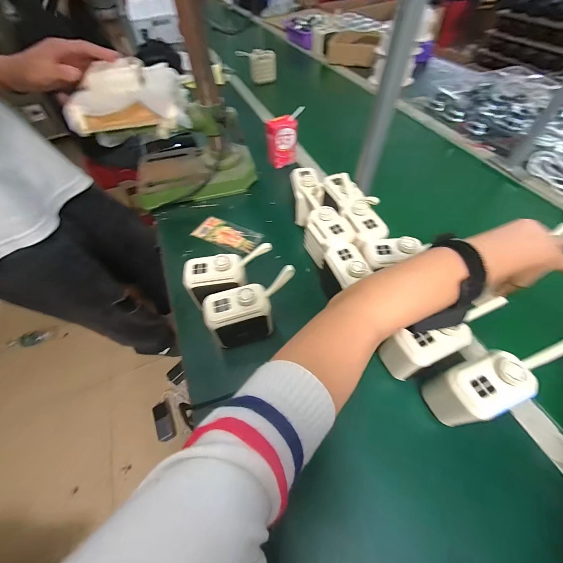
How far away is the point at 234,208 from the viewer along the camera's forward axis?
0.598 m

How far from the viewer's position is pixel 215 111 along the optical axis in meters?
0.538

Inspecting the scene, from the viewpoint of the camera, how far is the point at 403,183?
0.762 m

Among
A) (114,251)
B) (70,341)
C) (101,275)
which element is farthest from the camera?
(70,341)

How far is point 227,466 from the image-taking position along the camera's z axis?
12.3cm

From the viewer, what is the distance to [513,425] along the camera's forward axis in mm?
336

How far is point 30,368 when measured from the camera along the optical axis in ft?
4.475

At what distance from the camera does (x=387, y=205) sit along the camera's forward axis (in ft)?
2.644

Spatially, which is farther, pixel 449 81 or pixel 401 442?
pixel 449 81

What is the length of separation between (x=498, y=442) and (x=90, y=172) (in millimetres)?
1623

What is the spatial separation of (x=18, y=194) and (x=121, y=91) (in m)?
0.268

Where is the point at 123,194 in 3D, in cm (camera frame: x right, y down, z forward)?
(-75.7, -41.5, 122.1)

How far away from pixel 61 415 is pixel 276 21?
102.21 inches

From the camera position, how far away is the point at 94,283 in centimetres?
60.7

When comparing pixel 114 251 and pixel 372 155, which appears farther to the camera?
pixel 114 251

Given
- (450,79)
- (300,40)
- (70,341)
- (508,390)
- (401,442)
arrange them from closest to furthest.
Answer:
1. (508,390)
2. (401,442)
3. (450,79)
4. (300,40)
5. (70,341)

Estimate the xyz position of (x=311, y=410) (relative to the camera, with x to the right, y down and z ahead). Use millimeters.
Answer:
(18, 79, 157)

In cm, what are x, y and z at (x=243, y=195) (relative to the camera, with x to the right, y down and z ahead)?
(-9.2, -20.9, 62.3)

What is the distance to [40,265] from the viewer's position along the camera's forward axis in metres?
0.500

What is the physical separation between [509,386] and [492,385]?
0.050 ft

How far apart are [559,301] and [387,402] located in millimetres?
622

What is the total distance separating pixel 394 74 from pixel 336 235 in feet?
0.753

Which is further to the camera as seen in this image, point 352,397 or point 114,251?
point 114,251
